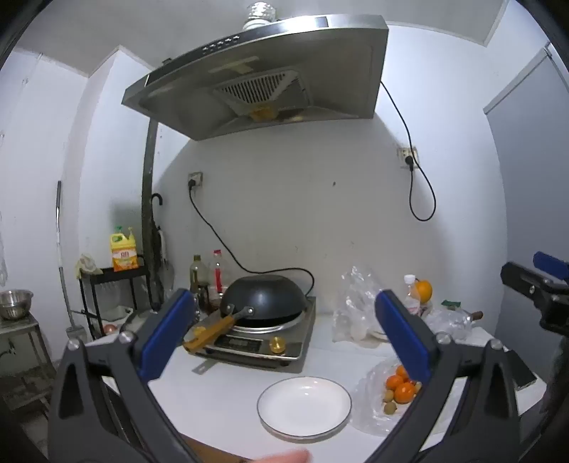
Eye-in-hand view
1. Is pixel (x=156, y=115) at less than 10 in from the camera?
No
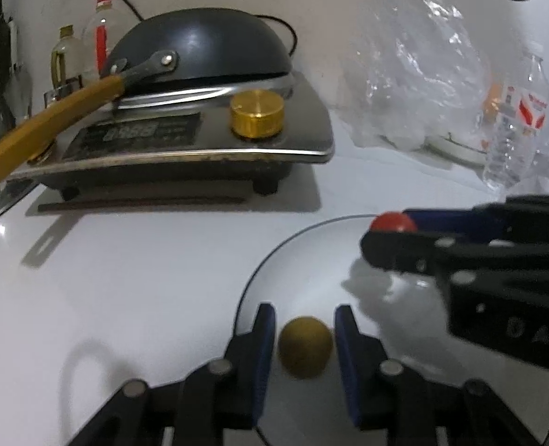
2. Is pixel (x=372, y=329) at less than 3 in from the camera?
No
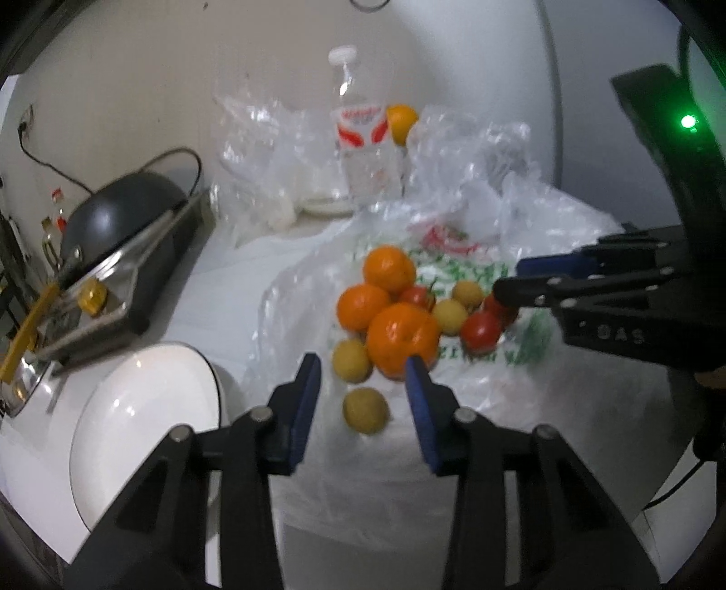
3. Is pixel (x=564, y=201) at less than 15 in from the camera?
Yes
